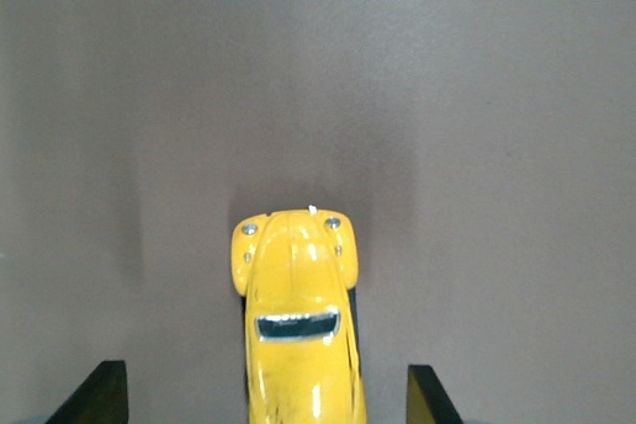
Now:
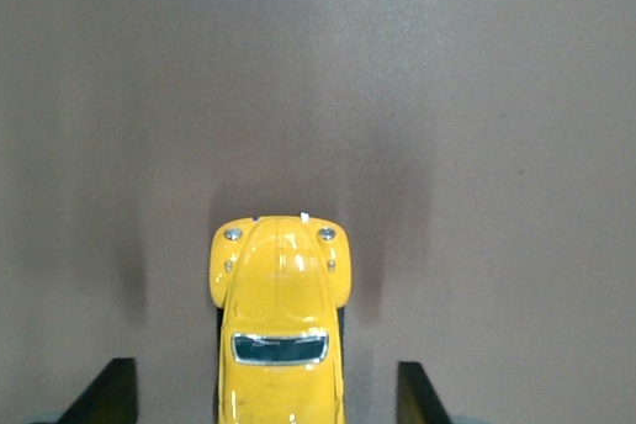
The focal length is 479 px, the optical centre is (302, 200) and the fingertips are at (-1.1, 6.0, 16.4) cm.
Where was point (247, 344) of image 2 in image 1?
[268, 325]
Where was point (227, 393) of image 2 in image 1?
[254, 368]
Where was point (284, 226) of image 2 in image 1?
[294, 218]
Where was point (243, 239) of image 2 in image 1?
[259, 233]
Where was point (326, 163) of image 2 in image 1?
[327, 158]
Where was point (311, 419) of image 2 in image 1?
[330, 387]
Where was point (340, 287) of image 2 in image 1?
[349, 270]
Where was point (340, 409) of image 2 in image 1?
[357, 378]
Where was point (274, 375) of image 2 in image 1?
[294, 349]
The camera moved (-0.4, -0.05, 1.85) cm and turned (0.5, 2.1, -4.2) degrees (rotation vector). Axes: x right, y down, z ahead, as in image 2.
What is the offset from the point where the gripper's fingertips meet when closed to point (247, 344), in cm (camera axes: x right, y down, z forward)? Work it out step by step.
Same point in image 1: (268, 325)
Lens distortion: small
Without the rotation = (268, 325) rotated by (-0.5, -2.1, 4.2) degrees = (241, 326)
Shift in y = 326 − 344 = -18 px
Pixels from centre = 326 − 200 = 126 px
Depth = (focal length × move down − pixels from centre × move ahead) / shift = (479 × (-0.05) − 126 × 1.85) / (-18) = (-23.95 − 233.1) / (-18) = -257.05 / (-18) = 14.3 cm
Right of the camera = (x − centre x) × depth / focal length = (247 − 302) × 14.3 / 479 = -1.6 cm
Down from the camera = (y − centre y) × depth / focal length = (344 − 200) × 14.3 / 479 = 4.3 cm
From the fingertips = (right, down, depth) − fingertips = (-1.6, 4.3, 14.3) − (-1.1, 6.0, 16.4) = (-0.5, -1.7, -2.1) cm
Between the fingers? no
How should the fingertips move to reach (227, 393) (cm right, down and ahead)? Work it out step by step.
Same point in image 1: (254, 368)
Lens distortion: small
Without the rotation = (254, 368) rotated by (-0.5, -2.1, 4.2) degrees = (224, 369)
Shift in y = 369 − 393 = -24 px
Pixels from centre = 369 − 200 = 169 px
Depth = (focal length × move down − pixels from centre × move ahead) / shift = (479 × (-0.05) − 169 × 1.85) / (-24) = (-23.95 − 312.65) / (-24) = -336.6 / (-24) = 14.0 cm
Right of the camera = (x − centre x) × depth / focal length = (227 − 302) × 14.0 / 479 = -2.2 cm
Down from the camera = (y − centre y) × depth / focal length = (393 − 200) × 14.0 / 479 = 5.6 cm
From the fingertips = (right, down, depth) − fingertips = (-2.2, 5.6, 14.0) − (-1.1, 6.0, 16.4) = (-1.1, -0.4, -2.4) cm
Between the fingers? yes
